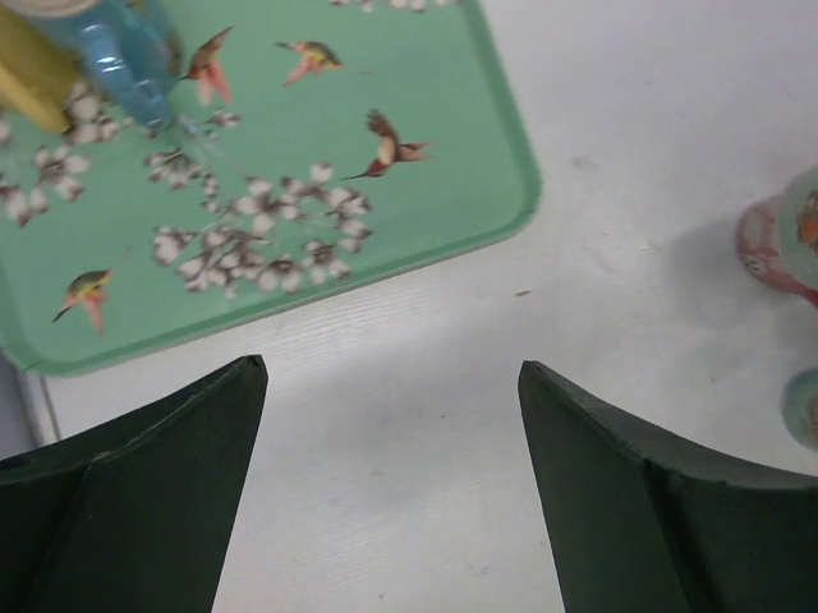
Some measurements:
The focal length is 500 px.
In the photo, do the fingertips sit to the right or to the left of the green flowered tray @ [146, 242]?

right

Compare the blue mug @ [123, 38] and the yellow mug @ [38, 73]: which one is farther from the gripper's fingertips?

the yellow mug

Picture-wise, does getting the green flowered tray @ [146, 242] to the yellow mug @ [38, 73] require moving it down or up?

up

